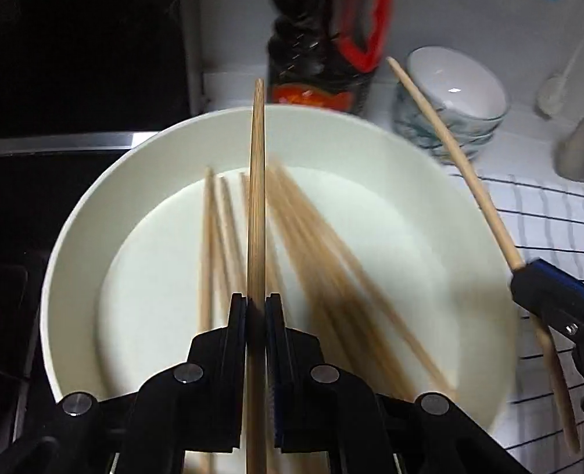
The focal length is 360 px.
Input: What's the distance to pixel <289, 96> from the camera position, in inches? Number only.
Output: 11.3
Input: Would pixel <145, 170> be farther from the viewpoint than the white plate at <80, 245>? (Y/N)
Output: Y.
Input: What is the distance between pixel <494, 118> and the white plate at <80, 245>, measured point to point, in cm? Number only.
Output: 35.6
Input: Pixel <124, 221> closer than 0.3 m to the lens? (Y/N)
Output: Y.
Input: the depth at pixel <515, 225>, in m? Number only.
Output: 0.331
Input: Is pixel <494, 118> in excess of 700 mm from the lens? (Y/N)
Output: N.
